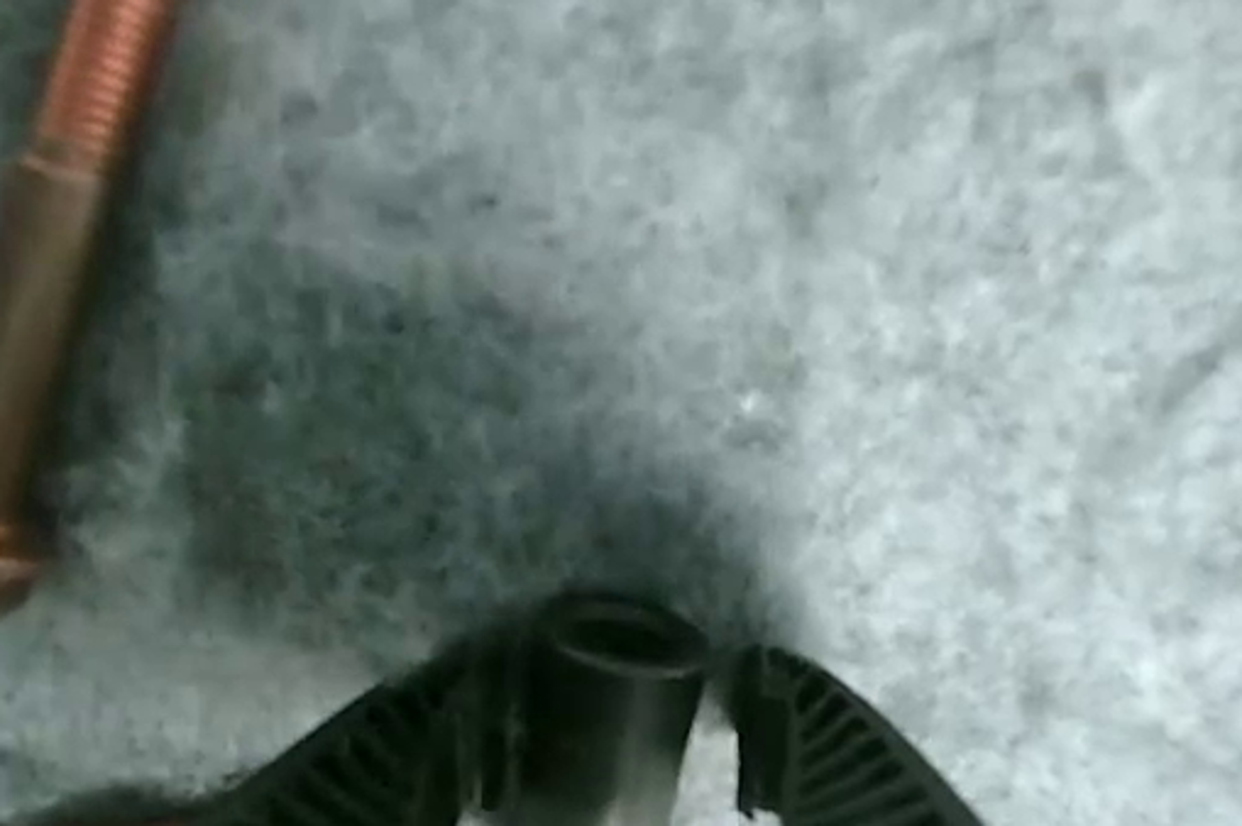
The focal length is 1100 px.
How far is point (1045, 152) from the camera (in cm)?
9.9
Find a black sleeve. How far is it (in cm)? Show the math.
Location: (590, 815)
Edge pixels: (516, 758), (674, 799)
Span in pixels = √((674 − 516)² + (799 − 758)²) = 163 px
Physical span ≈ 1.6 cm
Distance = focal length × physical span ÷ span in pixels = 1100 × 1.6 ÷ 163 = 10.8 cm
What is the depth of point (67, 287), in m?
0.101
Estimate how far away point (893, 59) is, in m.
0.097
